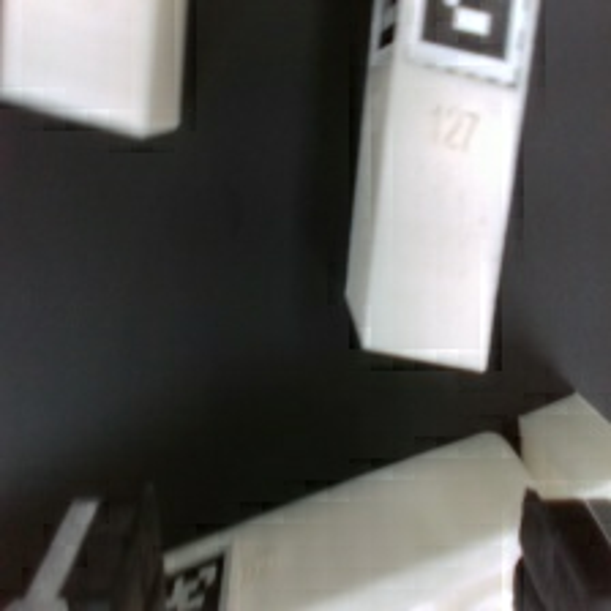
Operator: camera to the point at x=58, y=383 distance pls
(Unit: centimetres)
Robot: 12.9 cm, roughly.
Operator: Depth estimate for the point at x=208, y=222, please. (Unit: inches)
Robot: That's 5.0 in.
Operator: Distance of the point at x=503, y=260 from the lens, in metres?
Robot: 0.134 m, roughly.
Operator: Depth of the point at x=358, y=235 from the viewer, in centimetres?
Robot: Roughly 11.8 cm.
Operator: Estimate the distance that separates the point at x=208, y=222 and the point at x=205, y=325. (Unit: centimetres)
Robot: I get 1.8 cm.
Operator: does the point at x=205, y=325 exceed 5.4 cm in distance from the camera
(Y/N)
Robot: Y
